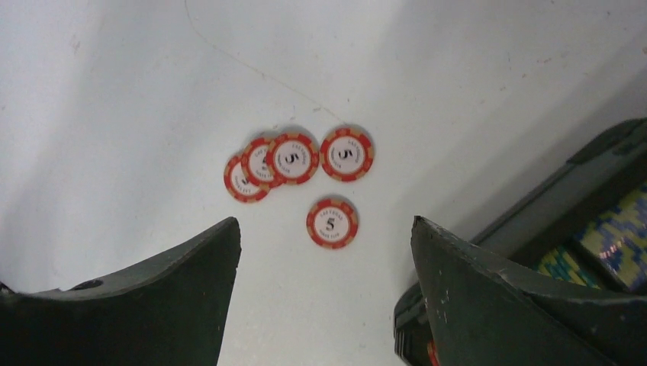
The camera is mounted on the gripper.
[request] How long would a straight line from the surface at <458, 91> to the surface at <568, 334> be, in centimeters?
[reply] 19.8 centimeters
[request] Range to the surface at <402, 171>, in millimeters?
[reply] 239 millimeters
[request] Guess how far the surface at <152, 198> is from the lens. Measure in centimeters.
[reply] 27.4 centimeters
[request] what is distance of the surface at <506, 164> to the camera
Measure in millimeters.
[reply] 227 millimeters
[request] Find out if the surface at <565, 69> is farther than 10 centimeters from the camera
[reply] yes
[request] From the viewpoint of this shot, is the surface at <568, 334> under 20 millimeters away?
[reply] no
